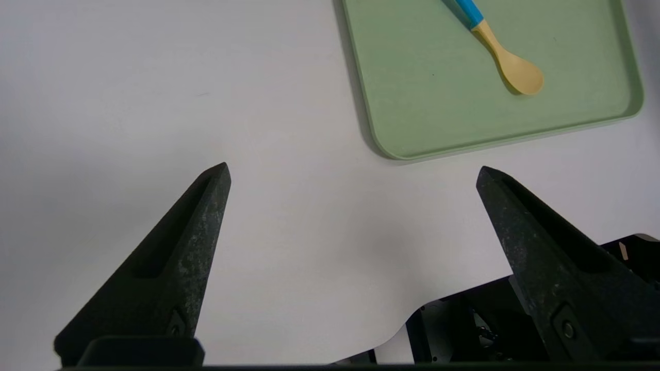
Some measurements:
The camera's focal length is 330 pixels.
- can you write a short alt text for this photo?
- a robot gripper's view of a white table with a spoon on a green tray.
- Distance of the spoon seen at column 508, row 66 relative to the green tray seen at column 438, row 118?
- 11.1 cm
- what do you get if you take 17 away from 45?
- 45 minus 17 is 28.
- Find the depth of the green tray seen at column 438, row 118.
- 34.9 cm
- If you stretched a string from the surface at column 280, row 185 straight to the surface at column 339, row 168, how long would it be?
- 5.9 cm
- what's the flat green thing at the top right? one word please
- tray
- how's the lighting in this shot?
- soft and a bit dim
